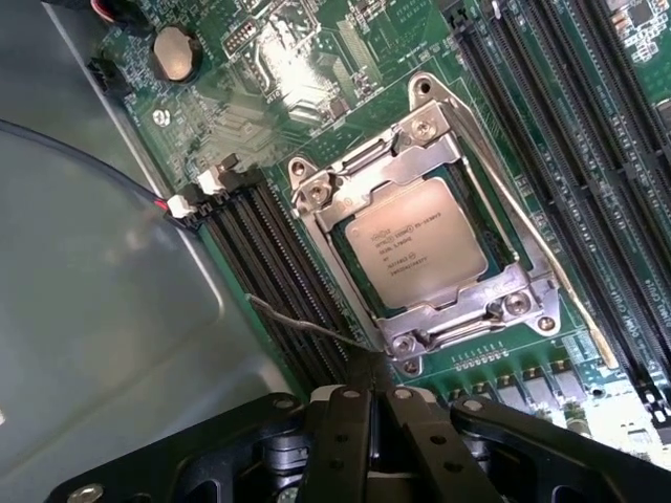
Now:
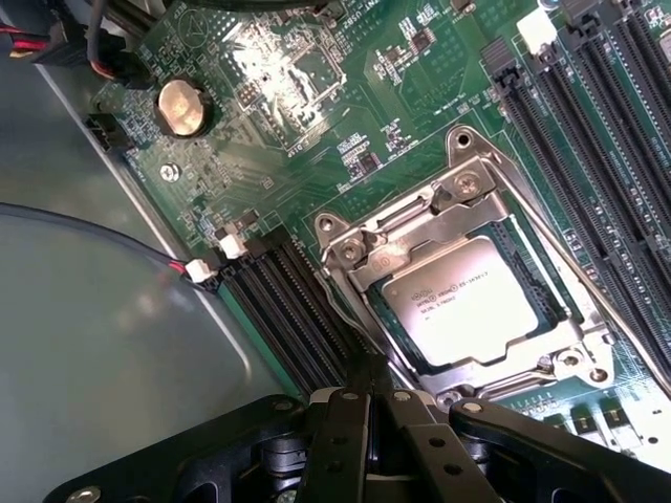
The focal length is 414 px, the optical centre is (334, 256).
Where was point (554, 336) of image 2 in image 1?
[502, 281]
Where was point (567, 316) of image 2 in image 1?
[515, 261]
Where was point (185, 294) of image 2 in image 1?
[167, 233]
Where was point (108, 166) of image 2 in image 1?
[107, 109]
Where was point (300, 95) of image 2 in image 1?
[279, 44]
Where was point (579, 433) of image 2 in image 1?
[526, 382]
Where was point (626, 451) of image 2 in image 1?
[574, 405]
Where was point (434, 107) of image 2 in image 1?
[398, 55]
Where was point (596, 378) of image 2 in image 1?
[543, 327]
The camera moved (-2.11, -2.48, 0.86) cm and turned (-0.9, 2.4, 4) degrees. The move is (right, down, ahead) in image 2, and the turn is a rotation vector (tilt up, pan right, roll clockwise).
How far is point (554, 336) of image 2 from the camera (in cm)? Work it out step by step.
In image 1: (502, 281)
Lens distortion: small
With the camera's turn undone = (502, 281) rotated by (0.9, -2.4, -4) degrees = (483, 263)
Parallax in y = 263 - 336 = -73 px
Pixels from centre = 263 - 256 = 7 px
Depth = (focal length × move down - pixels from centre × move ahead) / parallax = (414 × (-2.48) - 7 × 0.86) / (-73) = (-1026.72 - 6.02) / (-73) = -1032.74 / (-73) = 14.1 cm
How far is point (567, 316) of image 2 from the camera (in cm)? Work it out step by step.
In image 1: (515, 261)
Lens distortion: small
With the camera's turn undone = (515, 261) rotated by (0.9, -2.4, -4) degrees = (494, 243)
Parallax in x = 494 - 567 = -73 px
Pixels from centre = 494 - 334 = 160 px
Depth = (focal length × move right - pixels from centre × move ahead) / parallax = (414 × (-2.11) - 160 × 0.86) / (-73) = (-873.54 - 137.6) / (-73) = -1011.14 / (-73) = 13.9 cm
